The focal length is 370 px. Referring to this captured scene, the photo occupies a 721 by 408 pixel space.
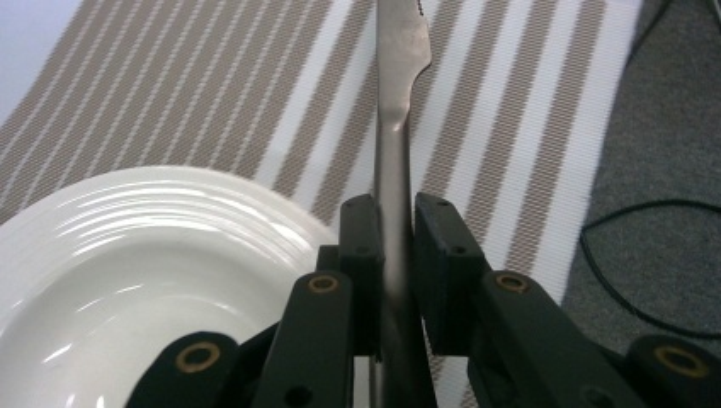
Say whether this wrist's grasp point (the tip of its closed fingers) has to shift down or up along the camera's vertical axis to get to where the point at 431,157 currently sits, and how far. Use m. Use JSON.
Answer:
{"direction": "up", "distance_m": 0.029}

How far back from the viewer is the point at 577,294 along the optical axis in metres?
0.78

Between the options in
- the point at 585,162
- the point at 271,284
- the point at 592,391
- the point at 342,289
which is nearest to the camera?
the point at 592,391

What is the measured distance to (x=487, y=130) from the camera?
0.581 feet

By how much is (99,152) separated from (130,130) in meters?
0.02

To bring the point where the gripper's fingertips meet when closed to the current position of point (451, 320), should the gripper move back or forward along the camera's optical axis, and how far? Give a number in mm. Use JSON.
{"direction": "back", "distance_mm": 35}

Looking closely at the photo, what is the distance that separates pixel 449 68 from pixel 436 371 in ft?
0.47

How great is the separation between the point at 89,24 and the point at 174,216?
15.7 cm

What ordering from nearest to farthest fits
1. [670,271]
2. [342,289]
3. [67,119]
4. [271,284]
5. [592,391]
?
1. [592,391]
2. [342,289]
3. [271,284]
4. [67,119]
5. [670,271]

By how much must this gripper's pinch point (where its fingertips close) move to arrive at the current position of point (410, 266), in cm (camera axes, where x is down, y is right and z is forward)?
(1.0, 0.5, -1.4)

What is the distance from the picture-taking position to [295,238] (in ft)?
0.46

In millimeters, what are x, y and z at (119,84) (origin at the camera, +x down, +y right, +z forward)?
(-67, -135, 207)

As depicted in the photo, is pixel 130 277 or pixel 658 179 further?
pixel 658 179

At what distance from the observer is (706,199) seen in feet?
2.58

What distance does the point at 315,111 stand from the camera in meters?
0.19

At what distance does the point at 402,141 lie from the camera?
0.14m

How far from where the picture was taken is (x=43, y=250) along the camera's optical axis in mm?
153

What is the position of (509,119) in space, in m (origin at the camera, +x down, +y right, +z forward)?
(-0.040, 0.072, 0.177)

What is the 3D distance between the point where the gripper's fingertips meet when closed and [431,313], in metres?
0.04

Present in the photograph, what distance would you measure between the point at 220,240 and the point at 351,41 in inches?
4.88

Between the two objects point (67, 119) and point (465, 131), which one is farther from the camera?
point (67, 119)

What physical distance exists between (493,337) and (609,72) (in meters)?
0.17

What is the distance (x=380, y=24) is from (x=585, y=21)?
10.7 centimetres

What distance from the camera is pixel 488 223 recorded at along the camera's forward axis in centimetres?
16.7

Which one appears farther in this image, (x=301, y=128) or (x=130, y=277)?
(x=301, y=128)

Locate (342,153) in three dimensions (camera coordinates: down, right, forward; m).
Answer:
(-0.024, -0.008, 0.182)

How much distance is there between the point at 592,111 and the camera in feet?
0.57
